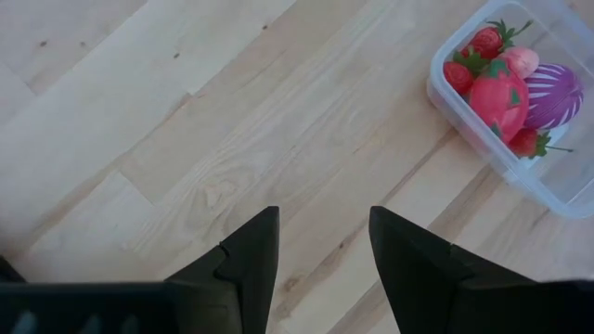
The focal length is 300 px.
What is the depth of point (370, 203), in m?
0.271
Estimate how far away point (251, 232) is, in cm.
8.3
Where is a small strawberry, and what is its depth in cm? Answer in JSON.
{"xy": [529, 143], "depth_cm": 25.9}
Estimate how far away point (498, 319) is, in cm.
4.7
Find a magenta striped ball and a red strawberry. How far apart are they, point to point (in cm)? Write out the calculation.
Magenta striped ball: at (555, 87), depth ≈ 23.6 cm
Red strawberry: at (457, 73), depth ≈ 24.9 cm
Gap across the image ≈ 7.3 cm
Depth gap = 24.9 - 23.6 = 1.3 cm
Distance = sqrt(gap across the image^2 + depth gap^2) = sqrt(7.3^2 + 1.3^2) = 7.4 cm
